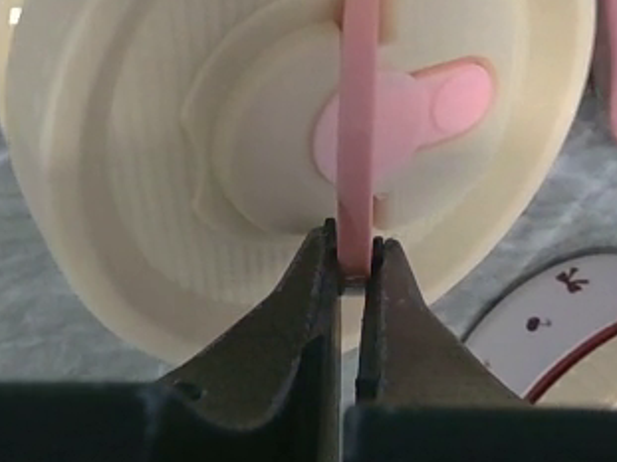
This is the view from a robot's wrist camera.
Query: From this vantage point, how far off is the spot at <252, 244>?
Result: That's 0.151 metres.
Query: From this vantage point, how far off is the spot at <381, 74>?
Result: That's 0.136 metres.
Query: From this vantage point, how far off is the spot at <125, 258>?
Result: That's 0.139 metres.
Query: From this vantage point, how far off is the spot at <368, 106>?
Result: That's 0.130 metres.
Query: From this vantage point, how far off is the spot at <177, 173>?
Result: That's 0.135 metres.
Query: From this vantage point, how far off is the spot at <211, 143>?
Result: That's 0.134 metres.
